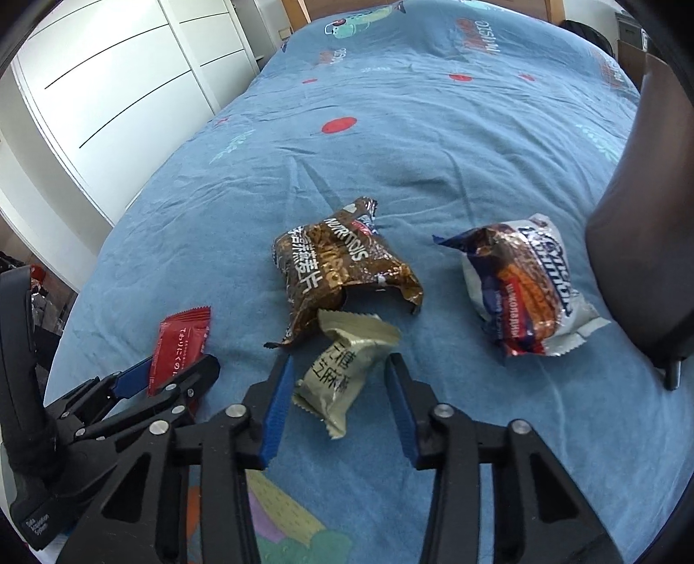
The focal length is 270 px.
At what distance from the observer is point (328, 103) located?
349 mm

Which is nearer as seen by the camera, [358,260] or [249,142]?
[358,260]

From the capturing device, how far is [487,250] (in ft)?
0.367

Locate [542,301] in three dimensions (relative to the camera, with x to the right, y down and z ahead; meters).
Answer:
(0.091, 0.005, 0.094)

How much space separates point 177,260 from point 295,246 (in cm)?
14.6

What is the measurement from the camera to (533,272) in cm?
9.9

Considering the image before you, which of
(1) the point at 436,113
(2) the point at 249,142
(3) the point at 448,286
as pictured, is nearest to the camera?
(3) the point at 448,286

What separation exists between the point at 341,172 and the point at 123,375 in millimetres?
239

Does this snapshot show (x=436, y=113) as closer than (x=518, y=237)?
No

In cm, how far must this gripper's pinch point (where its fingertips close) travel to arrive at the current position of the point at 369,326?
2.7

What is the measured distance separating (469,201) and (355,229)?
0.303 feet

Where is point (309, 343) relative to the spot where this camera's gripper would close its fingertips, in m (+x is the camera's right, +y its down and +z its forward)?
(-0.017, -0.008, 0.014)

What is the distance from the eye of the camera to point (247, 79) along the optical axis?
110.8cm

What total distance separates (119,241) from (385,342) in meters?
0.466

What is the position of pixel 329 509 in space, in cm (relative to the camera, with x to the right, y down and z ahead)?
(-0.5, 10.5, 9.7)

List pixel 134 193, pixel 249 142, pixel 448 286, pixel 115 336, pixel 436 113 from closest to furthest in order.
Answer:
1. pixel 448 286
2. pixel 115 336
3. pixel 436 113
4. pixel 249 142
5. pixel 134 193

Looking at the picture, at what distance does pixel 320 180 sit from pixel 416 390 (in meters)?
0.192

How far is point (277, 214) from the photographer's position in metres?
0.211

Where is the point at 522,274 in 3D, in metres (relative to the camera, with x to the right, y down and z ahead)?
(0.082, -0.007, 0.099)

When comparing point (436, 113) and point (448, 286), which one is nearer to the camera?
point (448, 286)

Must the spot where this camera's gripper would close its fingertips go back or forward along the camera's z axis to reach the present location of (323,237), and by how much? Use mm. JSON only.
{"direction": "forward", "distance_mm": 19}

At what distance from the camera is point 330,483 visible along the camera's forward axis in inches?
4.09

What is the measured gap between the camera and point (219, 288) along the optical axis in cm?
18.4

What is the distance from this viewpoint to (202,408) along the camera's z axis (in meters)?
0.138

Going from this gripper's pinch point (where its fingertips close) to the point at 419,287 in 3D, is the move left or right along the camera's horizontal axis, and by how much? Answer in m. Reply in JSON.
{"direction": "right", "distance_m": 0.040}

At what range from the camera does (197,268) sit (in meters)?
0.204

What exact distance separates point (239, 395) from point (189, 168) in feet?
1.339
